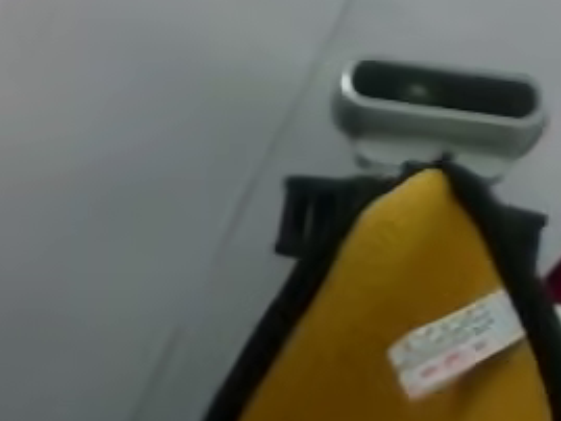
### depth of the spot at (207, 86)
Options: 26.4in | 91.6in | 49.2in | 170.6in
49.2in

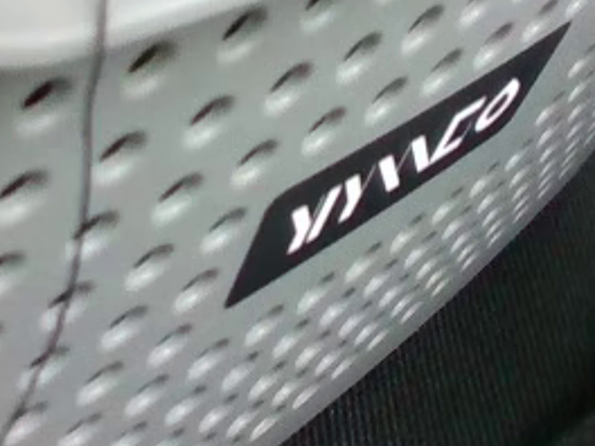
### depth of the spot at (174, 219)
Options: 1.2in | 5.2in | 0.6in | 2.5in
5.2in

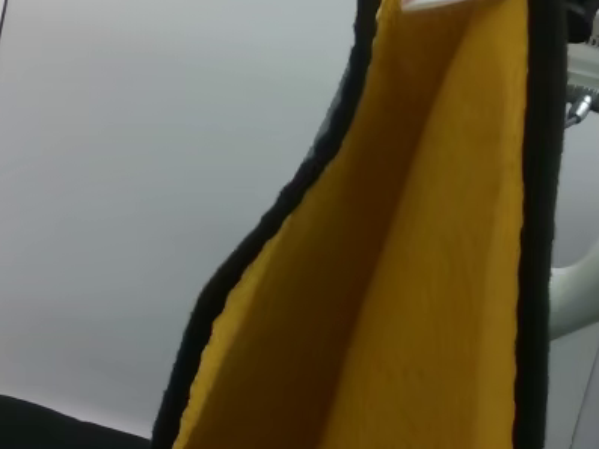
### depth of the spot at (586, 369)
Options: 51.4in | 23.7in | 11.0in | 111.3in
51.4in

